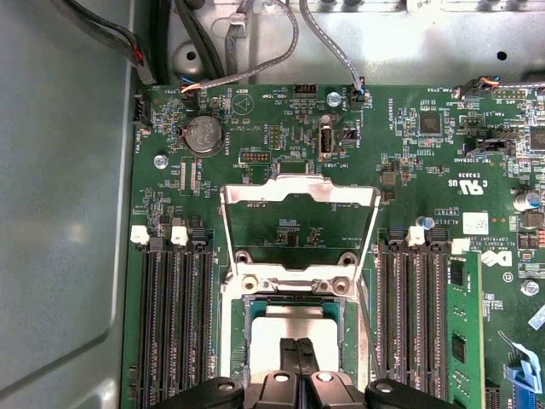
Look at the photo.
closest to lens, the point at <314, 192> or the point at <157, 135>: The point at <314, 192>
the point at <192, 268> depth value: 177 millimeters
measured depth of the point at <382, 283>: 173 millimeters
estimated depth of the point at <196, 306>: 177 millimeters
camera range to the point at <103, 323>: 165 millimeters
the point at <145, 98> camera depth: 184 millimeters
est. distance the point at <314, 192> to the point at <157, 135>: 107 millimeters
